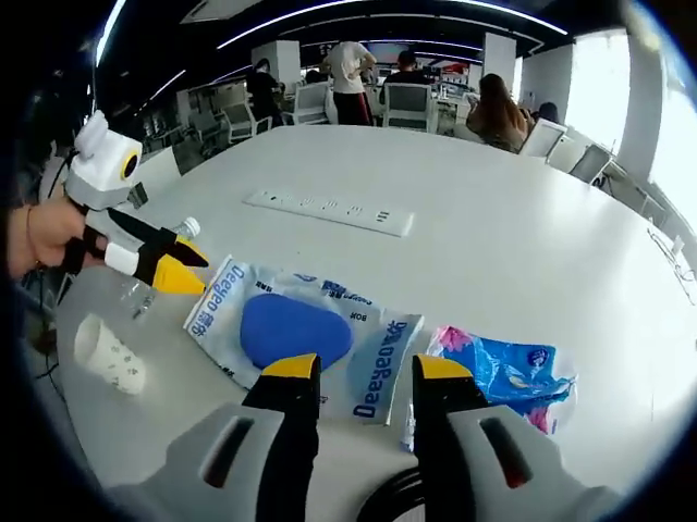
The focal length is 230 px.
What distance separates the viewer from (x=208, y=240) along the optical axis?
0.304 metres

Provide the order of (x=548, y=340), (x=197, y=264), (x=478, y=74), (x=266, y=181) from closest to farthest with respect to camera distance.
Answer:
1. (x=548, y=340)
2. (x=197, y=264)
3. (x=266, y=181)
4. (x=478, y=74)

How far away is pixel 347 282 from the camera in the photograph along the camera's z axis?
24.2 cm

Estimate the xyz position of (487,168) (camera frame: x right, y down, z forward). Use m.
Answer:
(0.317, -0.215, 0.492)

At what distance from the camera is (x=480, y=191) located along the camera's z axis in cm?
39.1

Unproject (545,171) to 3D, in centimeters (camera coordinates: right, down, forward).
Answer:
(60.2, -26.9, 54.2)

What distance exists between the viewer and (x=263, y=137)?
30.86 inches

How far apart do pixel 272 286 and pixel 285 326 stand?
0.187 ft

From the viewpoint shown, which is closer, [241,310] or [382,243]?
[241,310]

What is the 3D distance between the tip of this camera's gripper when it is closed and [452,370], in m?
0.050

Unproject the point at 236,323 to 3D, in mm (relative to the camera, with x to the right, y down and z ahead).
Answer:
(-125, 71, 198)

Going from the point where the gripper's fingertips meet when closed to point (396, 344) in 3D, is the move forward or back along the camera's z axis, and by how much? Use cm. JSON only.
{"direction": "forward", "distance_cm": 3.5}

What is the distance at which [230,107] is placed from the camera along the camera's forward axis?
7.217 feet

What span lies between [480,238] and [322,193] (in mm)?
267

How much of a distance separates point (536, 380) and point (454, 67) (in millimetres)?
6488

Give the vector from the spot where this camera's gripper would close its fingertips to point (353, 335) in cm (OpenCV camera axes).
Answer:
(-1.9, 1.5, 5.8)

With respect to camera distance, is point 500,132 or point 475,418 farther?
point 500,132

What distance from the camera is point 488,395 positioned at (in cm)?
12.1

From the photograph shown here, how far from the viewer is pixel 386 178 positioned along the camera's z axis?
0.423 m

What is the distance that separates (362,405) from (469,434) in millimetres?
103

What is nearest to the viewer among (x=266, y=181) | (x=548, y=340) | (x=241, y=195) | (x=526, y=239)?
(x=548, y=340)

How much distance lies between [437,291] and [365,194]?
0.218 meters

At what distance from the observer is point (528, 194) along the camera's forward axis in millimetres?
400

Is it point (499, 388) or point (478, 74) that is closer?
point (499, 388)

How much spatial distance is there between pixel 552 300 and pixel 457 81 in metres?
6.246

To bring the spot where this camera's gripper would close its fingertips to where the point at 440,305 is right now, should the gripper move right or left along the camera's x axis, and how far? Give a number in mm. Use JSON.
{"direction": "right", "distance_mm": 67}

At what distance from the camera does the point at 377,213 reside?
333 millimetres
